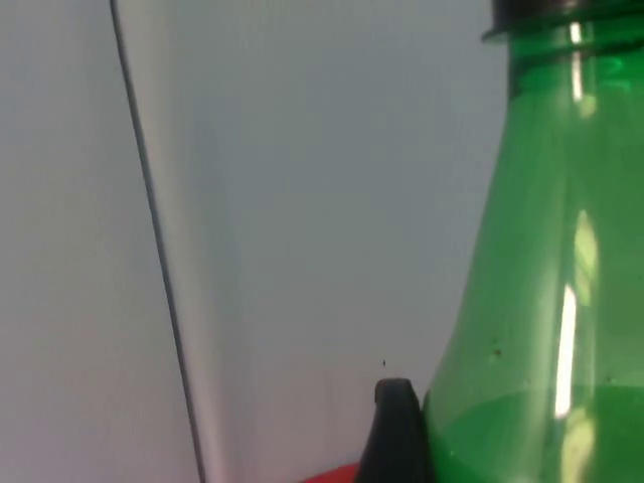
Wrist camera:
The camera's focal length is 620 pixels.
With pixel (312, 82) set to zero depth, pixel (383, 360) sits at 5.2 cm.
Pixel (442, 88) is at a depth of 32.5 cm.
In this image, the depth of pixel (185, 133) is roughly 25.8 cm.
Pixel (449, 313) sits 35.6 cm from the camera.
